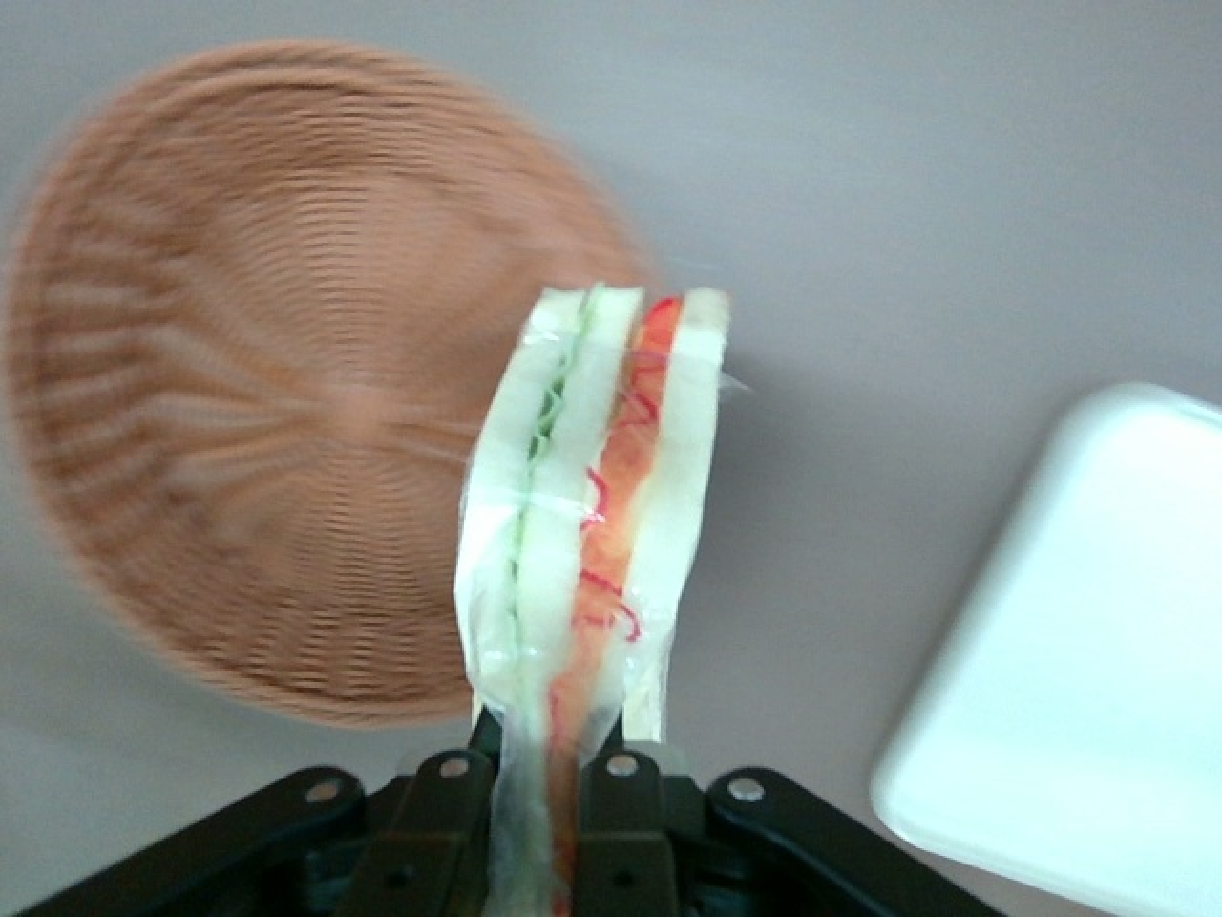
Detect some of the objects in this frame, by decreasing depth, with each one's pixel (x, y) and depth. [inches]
1. white plastic tray: [1064, 738], 15.5 in
2. brown wicker basket: [268, 306], 13.7 in

